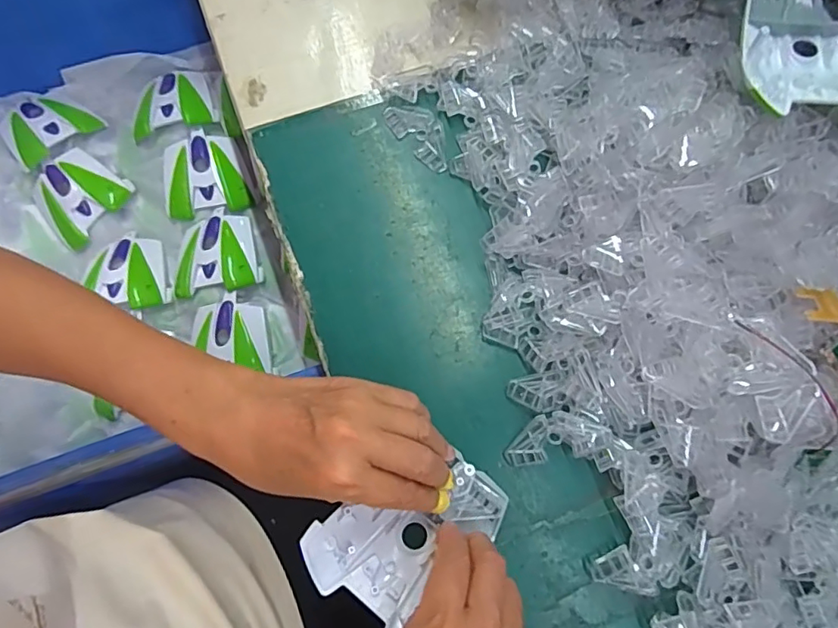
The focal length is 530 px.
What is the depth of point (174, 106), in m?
0.607
